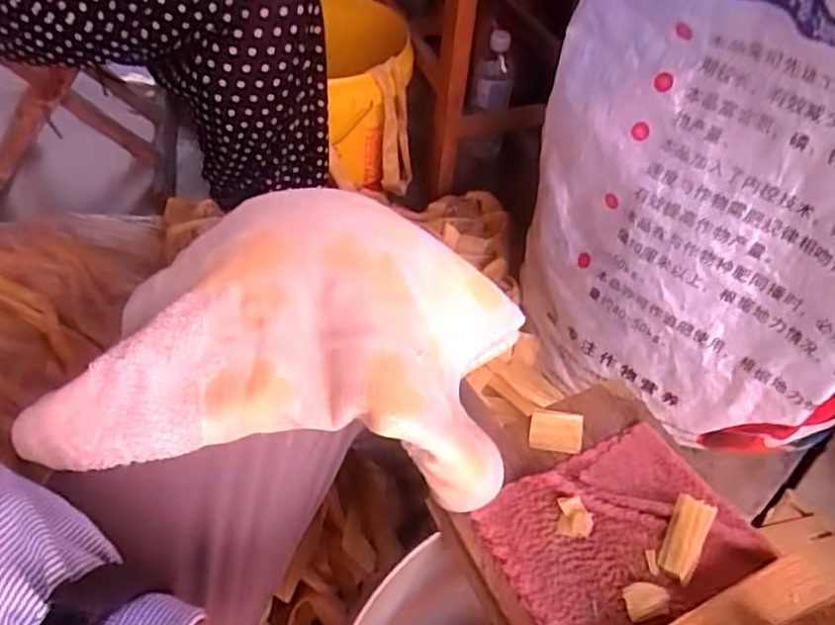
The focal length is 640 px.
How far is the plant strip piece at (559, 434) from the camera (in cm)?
41.3
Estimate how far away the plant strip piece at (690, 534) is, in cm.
36.0
